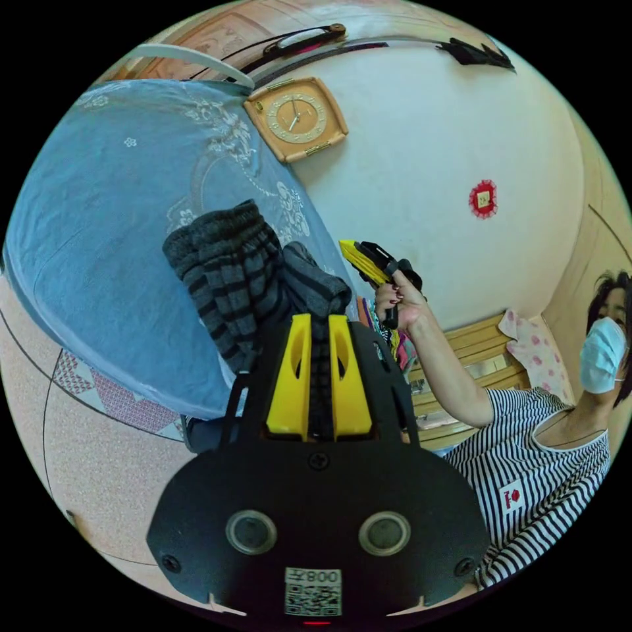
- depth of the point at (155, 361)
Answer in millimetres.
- Depth: 165 millimetres.
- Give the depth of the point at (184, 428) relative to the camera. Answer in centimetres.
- I'd say 57.8 centimetres.
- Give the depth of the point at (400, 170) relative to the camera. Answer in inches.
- It's about 32.0 inches away.
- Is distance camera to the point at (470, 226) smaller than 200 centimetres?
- yes
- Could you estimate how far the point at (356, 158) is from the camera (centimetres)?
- Depth: 79.4 centimetres.
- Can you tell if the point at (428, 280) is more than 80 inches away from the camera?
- no
